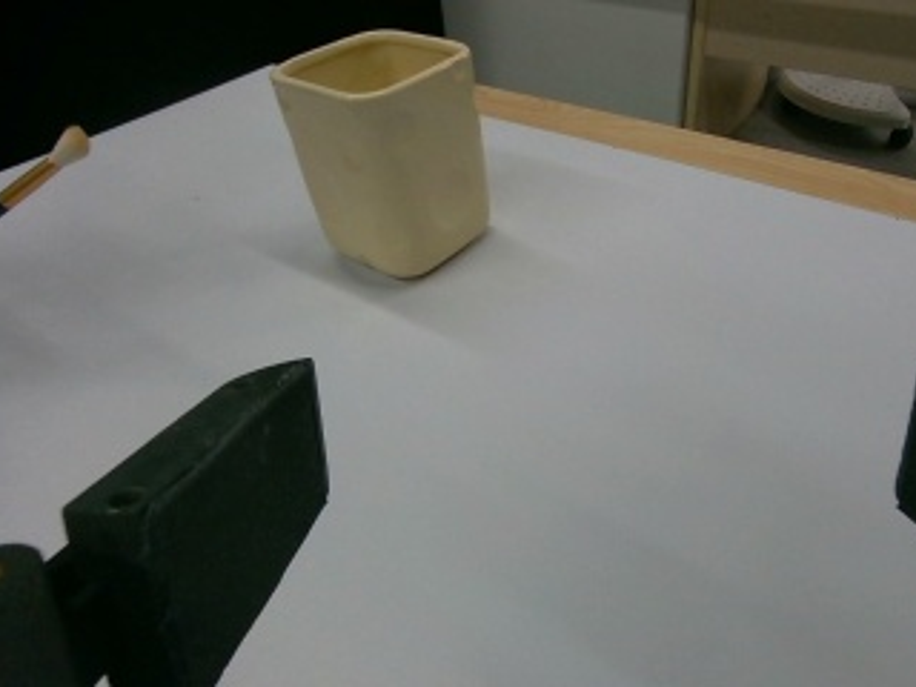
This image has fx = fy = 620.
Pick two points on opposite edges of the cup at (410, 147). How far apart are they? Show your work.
Actual size ≈ 9.7 cm
Opposite edges: (308, 183), (478, 124)
Size in pixels = √((478 − 308)² + (183 − 124)²) = 180 px
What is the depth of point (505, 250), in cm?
37.4
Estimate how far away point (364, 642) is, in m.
0.207
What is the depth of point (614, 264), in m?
0.358
